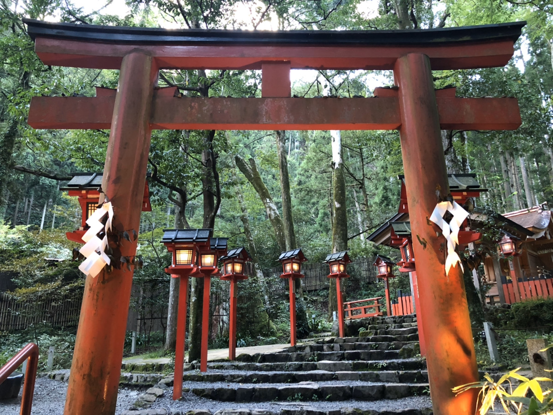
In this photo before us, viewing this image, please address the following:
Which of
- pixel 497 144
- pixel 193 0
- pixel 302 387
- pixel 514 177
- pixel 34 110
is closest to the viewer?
pixel 34 110

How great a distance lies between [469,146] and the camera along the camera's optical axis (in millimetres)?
13219

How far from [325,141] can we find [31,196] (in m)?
21.8

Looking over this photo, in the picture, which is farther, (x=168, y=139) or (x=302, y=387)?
(x=168, y=139)

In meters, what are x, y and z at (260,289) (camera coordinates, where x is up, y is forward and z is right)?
(-3.15, 13.91, -0.61)

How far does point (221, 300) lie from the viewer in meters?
14.2

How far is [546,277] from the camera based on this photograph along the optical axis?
1300 centimetres

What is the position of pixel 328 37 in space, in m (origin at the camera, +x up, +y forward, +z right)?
(2.20, 4.68, 0.67)

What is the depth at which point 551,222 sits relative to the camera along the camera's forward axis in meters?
15.4

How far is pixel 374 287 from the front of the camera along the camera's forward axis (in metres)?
19.9

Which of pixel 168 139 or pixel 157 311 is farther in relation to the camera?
pixel 157 311

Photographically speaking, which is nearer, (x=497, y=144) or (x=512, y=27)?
(x=512, y=27)

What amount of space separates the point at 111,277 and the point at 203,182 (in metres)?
6.74

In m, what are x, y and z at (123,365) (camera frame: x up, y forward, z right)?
(-4.21, 9.67, -4.08)

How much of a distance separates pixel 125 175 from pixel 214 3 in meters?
7.68

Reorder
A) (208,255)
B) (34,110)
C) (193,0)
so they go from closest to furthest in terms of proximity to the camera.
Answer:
(34,110), (208,255), (193,0)

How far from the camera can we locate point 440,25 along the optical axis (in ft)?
43.7

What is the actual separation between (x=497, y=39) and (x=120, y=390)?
9.34m

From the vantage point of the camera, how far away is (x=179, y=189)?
32.9ft

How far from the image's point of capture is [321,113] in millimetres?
4535

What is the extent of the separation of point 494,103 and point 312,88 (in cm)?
1926

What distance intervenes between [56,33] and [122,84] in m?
1.01

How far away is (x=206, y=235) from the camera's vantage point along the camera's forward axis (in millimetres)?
6879
